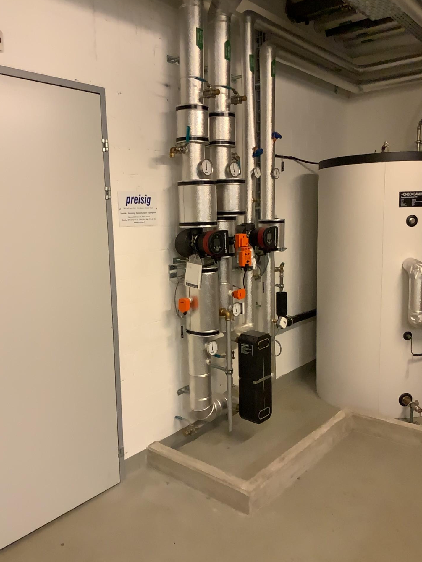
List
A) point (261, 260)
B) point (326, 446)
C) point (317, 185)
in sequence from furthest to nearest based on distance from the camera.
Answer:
point (317, 185), point (261, 260), point (326, 446)

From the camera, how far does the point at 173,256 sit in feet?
9.85

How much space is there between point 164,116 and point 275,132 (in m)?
1.24

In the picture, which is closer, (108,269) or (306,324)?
(108,269)

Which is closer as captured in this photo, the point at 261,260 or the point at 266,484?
the point at 266,484

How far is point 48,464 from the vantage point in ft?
7.99

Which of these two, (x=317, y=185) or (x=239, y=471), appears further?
(x=317, y=185)

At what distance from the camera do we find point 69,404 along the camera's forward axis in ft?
8.20

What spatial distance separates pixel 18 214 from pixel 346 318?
250cm

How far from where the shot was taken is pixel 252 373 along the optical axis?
3.14 m

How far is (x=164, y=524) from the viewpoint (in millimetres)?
2415

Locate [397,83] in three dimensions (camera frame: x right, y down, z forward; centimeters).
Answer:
(178, -189, 450)

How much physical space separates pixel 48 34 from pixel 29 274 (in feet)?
3.79

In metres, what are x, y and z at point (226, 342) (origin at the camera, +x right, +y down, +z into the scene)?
(0.10, 0.40, 3.05)

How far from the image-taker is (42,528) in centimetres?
241

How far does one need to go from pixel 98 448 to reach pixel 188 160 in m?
1.75

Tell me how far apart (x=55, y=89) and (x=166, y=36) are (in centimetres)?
90

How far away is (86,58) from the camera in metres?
2.42

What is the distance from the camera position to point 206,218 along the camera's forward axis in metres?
3.02

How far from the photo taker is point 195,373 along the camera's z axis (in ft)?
10.7

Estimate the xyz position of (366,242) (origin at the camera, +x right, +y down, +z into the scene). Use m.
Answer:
(1.14, -0.28, 3.47)

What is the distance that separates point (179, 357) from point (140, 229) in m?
0.93

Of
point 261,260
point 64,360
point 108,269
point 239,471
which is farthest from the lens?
point 261,260
